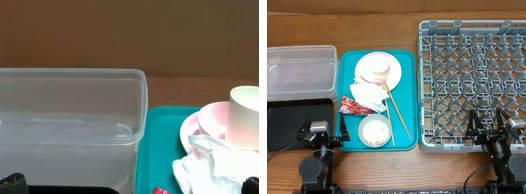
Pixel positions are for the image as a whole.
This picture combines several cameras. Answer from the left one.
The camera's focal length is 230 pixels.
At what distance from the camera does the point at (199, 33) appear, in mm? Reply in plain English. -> That's 558 mm.
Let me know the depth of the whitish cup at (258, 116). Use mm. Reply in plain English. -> That's 273 mm.
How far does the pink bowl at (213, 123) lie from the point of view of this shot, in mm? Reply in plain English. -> 383 mm.
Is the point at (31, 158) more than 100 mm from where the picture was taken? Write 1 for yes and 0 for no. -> 1
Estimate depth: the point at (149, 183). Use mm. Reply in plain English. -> Its depth is about 286 mm.
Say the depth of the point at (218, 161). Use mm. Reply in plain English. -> Its depth is about 254 mm.
